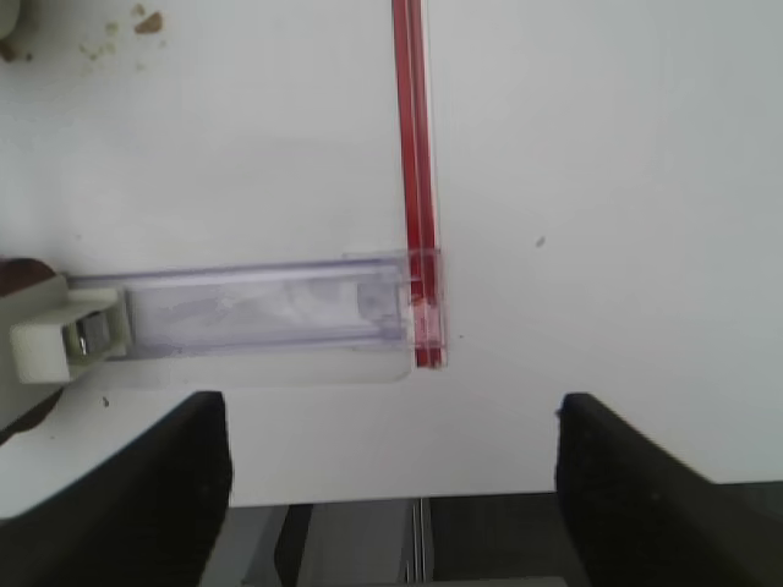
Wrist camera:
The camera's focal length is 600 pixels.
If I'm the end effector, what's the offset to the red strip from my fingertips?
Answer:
0.006 m right, 0.076 m up, 0.125 m forward
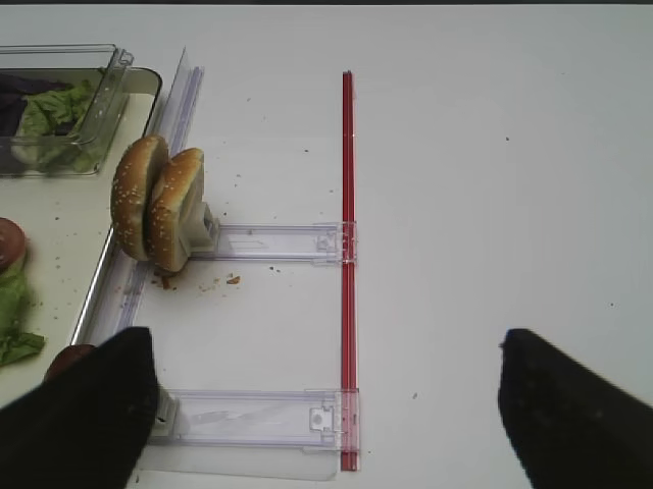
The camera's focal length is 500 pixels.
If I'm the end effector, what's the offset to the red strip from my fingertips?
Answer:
0.016 m right, 0.148 m down, 0.176 m forward
